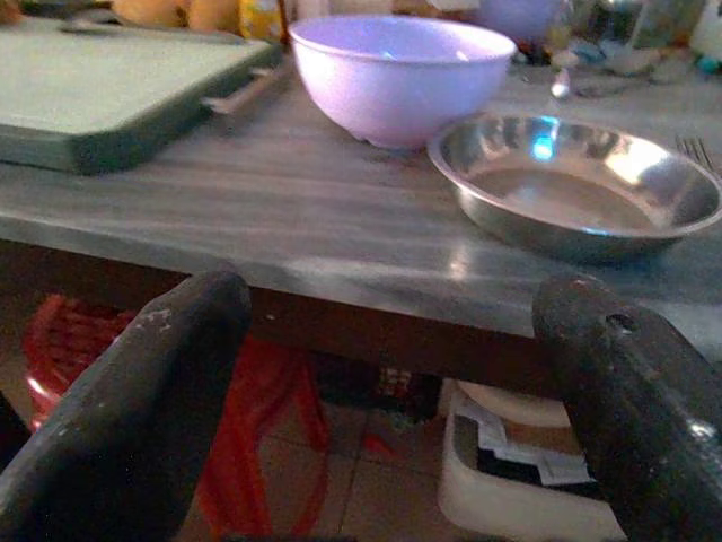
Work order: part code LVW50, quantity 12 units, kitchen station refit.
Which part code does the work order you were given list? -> The work order lists part code LVW50.
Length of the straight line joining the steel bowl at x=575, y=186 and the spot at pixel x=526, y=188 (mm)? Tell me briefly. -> Around 30 mm.
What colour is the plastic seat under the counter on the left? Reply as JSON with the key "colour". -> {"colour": "red"}
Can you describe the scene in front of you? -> I'm facing a countertop that holds a plastic bowl, a shallow metal dish and a board, with more items cluttered towards the back. Below the counter there is a plastic chair or stool and a pale container on a tiled floor. Two dark gripper fingers reach in from the lower left and right.
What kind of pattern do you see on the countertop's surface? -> It has grey, marble-like streaks running along it.
